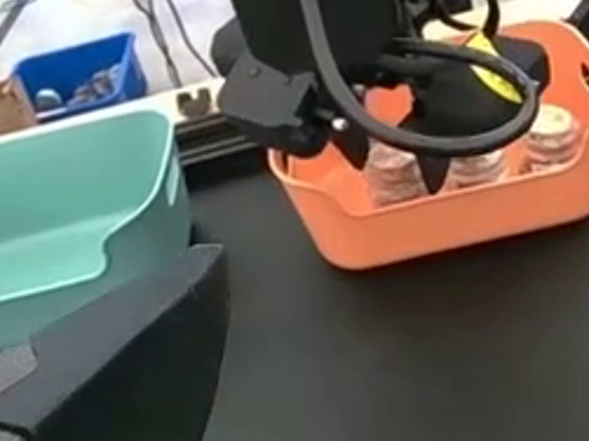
the surface at column 571, row 144 distance to camera: 42.6 cm
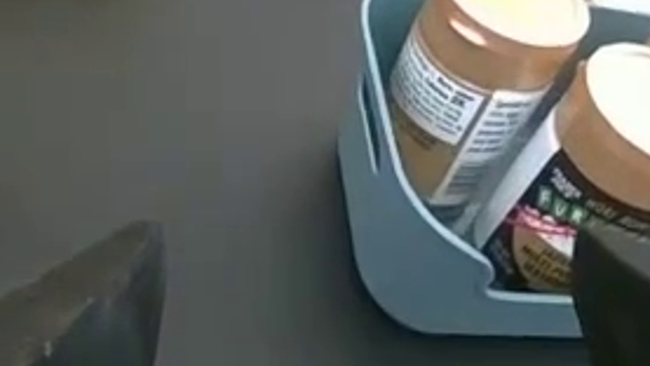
the surface at column 357, row 214 distance to camera: 31.1 cm
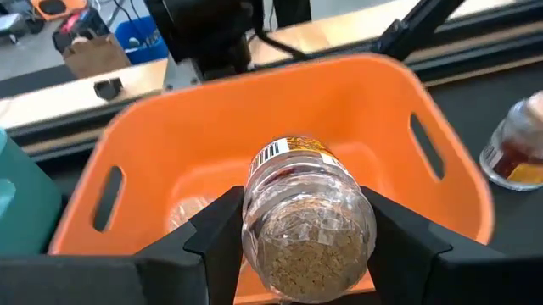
the surface at column 325, row 238 distance to camera: 7.2 cm
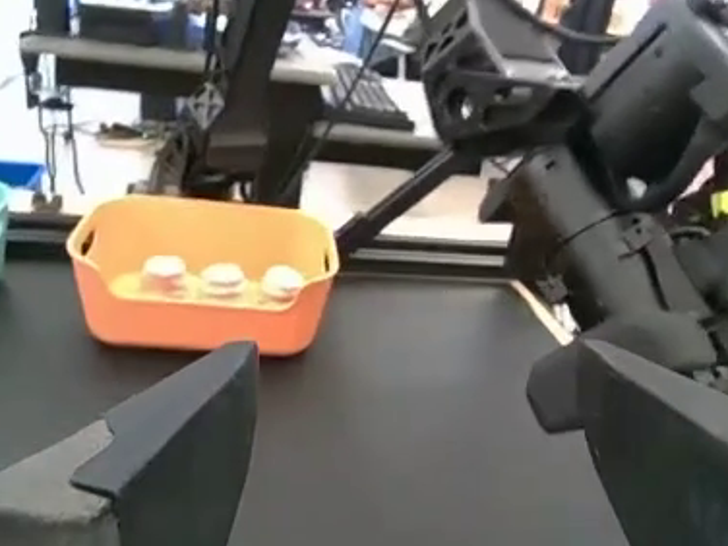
the surface at column 665, row 411 distance to camera: 7.9 cm
